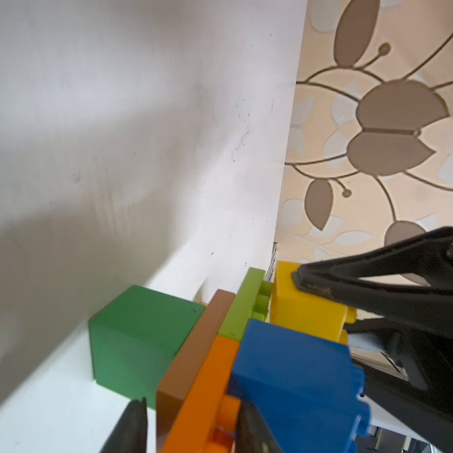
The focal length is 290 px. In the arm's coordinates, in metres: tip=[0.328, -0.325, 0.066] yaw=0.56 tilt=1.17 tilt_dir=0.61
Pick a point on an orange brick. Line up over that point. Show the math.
Orange brick: at (199, 398)
Going straight down, the gripper lands at: (77, 369)
Offset right in the image ≈ -0.005 m (measured in the arm's xy plane; from this camera angle, the point appears right of the landing spot)
Offset up in the image ≈ 0.015 m (measured in the arm's xy plane; from this camera angle, the point appears below the landing spot)
Image right, in the arm's axes = (cos(yaw), sin(yaw)) = (cos(0.56), sin(0.56)) = (0.847, 0.531)
Image up, in the arm's axes = (-sin(yaw), cos(yaw)) = (-0.531, 0.847)
Move = offset right × image right + offset up × image up = -0.005 × (0.847, 0.531) + 0.015 × (-0.531, 0.847) = (-0.012, 0.010) m
Goal = tip + move = (0.328, -0.325) + (-0.012, 0.010) = (0.316, -0.315) m
Length of the move = √((-0.012)² + 0.010²) = 0.016 m
Lined up already (within 0.02 m)? 0.016 < 0.02, so yes
